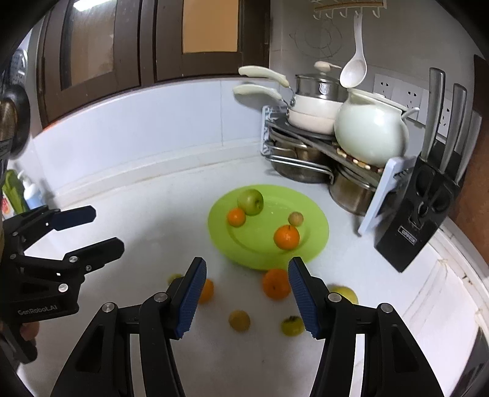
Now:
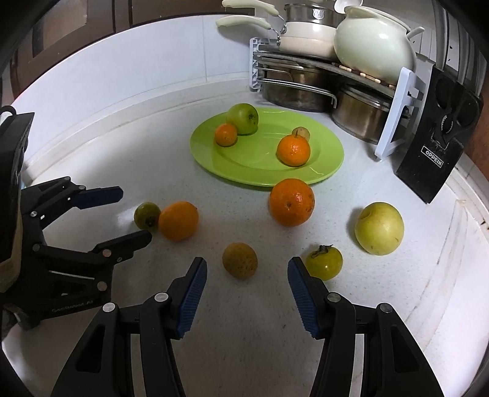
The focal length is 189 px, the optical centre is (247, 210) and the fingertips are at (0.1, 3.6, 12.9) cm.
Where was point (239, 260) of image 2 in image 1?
[238, 321]
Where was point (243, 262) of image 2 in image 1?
[241, 322]
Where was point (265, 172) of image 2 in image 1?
[263, 254]
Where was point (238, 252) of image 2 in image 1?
[238, 316]
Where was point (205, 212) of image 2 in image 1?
[216, 283]
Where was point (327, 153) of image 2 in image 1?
[315, 235]
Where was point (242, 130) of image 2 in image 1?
[249, 212]
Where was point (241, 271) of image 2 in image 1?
[239, 326]
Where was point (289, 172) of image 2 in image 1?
[282, 256]
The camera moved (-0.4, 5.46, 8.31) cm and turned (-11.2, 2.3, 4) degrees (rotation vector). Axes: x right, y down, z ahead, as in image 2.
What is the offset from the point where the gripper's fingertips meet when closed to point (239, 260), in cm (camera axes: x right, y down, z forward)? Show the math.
In image 1: (238, 321)
Lens distortion: too large to triangulate
Estimated depth ≈ 13.3 cm
Right of the camera ≈ -0.6 cm
Down from the camera ≈ 3.7 cm
Offset = (right, down, depth) - fingertips = (-0.6, 3.7, 13.3) - (0.1, 3.6, 12.9) = (-0.7, 0.1, 0.4) cm
Between the fingers? yes
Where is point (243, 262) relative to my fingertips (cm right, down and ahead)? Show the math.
In image 1: (241, 322)
Lens distortion: too large to triangulate
Estimated depth ≈ 13.3 cm
Right of the camera = (x - centre x) × depth / focal length = (243 - 247) × 13.3 / 189 = -0.3 cm
Down from the camera = (y - centre y) × depth / focal length = (262 - 210) × 13.3 / 189 = 3.7 cm
Offset = (right, down, depth) - fingertips = (-0.3, 3.7, 13.3) - (0.1, 3.6, 12.9) = (-0.4, 0.1, 0.4) cm
Between the fingers? yes
